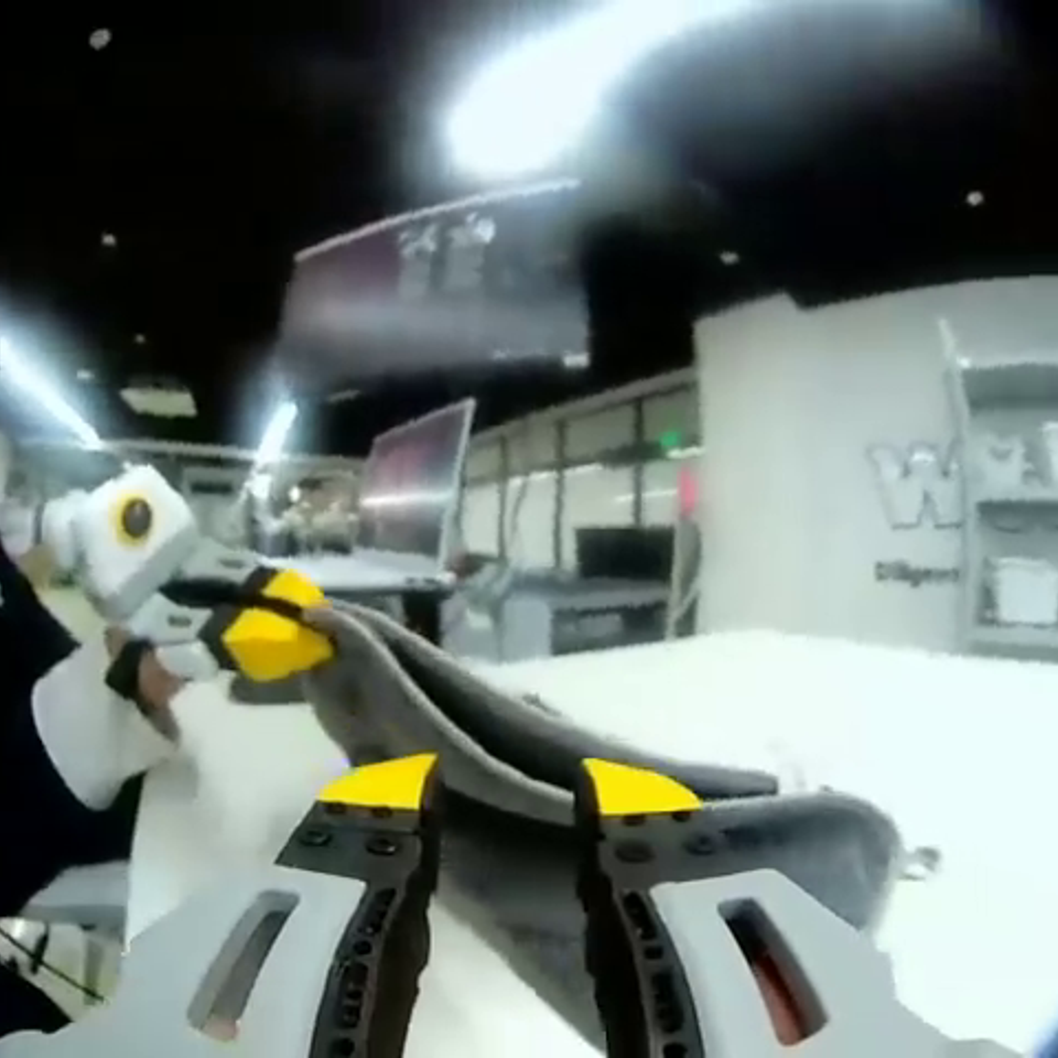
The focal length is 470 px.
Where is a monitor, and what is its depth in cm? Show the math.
Location: (408, 501)
Edge pixels: (399, 551), (423, 416)
Size in pixels = sqrt((423 - 399)**2 + (551 - 416)**2) = 137 px
True size ~ 22.0 cm
Distance = focal length * true size / size in pixels = 470 * 22.0 / 137 = 75.5 cm
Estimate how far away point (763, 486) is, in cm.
244.8
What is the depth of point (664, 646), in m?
0.866
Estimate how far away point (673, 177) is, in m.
1.683
